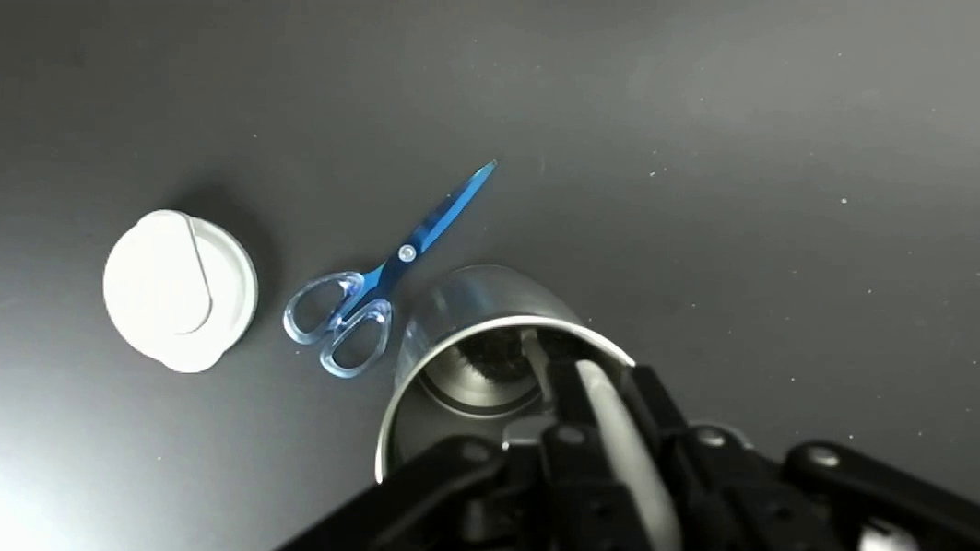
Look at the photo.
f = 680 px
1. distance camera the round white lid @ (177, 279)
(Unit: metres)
Around 0.396 m
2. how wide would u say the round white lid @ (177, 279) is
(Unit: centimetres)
Around 8.8 cm
